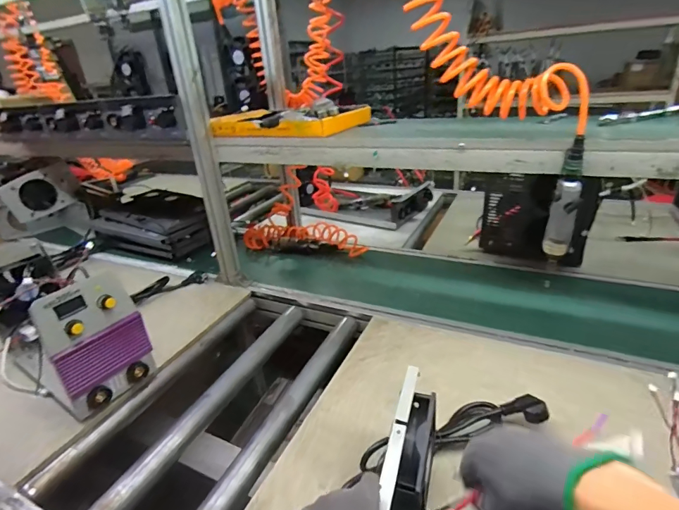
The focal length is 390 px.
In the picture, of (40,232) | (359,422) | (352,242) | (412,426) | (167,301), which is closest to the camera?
(412,426)

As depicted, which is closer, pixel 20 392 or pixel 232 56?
pixel 20 392

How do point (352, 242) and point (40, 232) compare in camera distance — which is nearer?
point (352, 242)

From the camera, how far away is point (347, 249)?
1229mm

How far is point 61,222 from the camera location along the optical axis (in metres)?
1.643

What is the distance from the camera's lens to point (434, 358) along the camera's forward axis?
31.40 inches

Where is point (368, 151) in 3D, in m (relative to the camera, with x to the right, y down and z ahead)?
(0.060, -0.218, 0.827)

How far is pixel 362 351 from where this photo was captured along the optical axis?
0.819 meters

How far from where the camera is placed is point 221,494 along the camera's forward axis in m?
0.589

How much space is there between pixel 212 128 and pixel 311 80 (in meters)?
0.394

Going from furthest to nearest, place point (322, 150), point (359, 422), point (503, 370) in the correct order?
point (322, 150) → point (503, 370) → point (359, 422)

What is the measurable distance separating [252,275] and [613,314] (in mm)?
1004

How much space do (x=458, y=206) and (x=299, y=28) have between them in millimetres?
859

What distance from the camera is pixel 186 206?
154.0 centimetres

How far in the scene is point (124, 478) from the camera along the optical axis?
2.016 ft

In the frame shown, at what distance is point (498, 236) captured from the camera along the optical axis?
1173mm

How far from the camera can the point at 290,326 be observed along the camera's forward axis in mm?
972

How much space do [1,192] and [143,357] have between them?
104.3cm

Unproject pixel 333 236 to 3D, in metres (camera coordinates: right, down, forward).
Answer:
(-0.019, -0.059, 1.249)

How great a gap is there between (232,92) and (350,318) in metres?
0.956

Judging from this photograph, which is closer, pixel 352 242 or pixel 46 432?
pixel 46 432

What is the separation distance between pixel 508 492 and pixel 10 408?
34.50 inches

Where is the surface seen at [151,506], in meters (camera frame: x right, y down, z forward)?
(-0.405, 0.539, 0.845)
